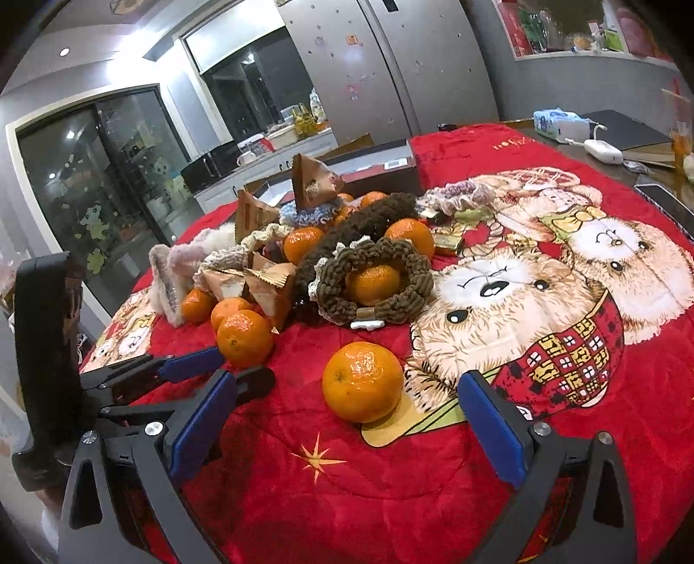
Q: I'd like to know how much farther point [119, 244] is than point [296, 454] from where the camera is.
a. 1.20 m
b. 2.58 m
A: a
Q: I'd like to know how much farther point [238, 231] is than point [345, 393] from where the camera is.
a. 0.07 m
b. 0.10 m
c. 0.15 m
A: c
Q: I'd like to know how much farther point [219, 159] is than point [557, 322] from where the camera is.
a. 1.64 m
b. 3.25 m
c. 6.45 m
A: a
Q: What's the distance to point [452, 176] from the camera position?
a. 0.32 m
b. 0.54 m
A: a
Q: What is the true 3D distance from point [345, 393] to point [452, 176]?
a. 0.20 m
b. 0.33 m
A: b
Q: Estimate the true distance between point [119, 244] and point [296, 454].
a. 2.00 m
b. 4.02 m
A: a
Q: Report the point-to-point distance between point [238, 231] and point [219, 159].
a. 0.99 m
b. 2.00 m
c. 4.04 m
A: b
